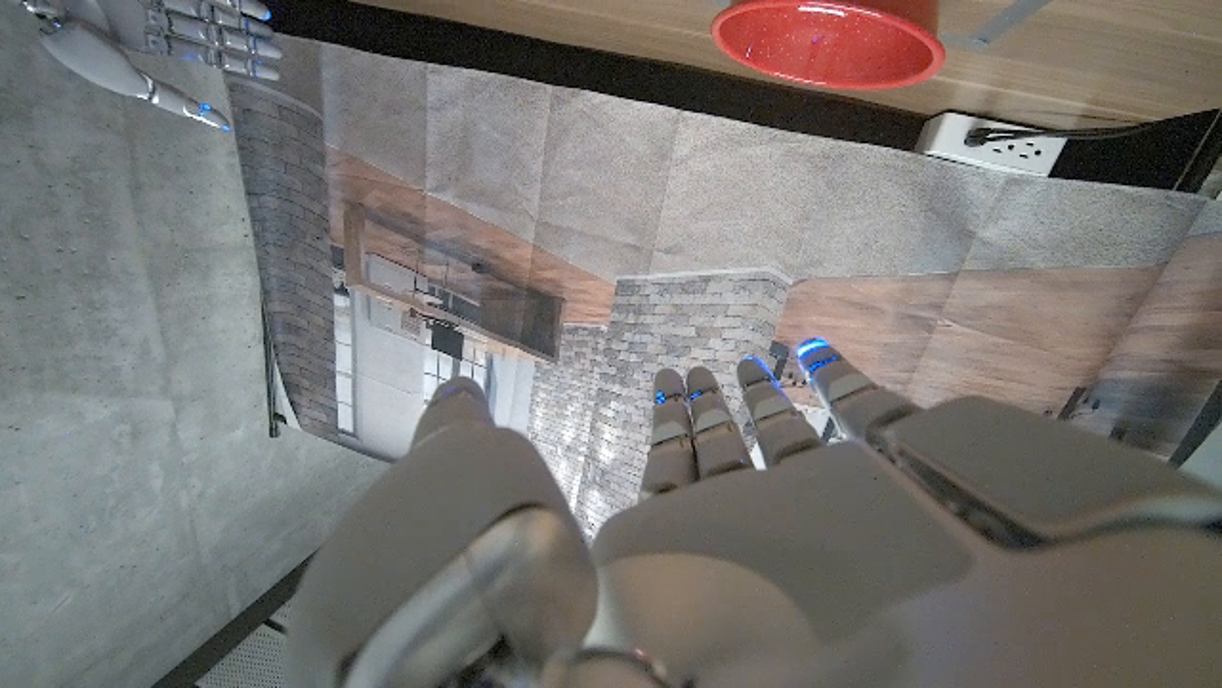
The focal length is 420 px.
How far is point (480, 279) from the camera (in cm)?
81.6
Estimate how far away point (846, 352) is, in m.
0.67
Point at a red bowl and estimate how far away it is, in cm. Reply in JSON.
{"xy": [863, 44], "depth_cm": 34.5}
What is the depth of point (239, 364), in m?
1.09
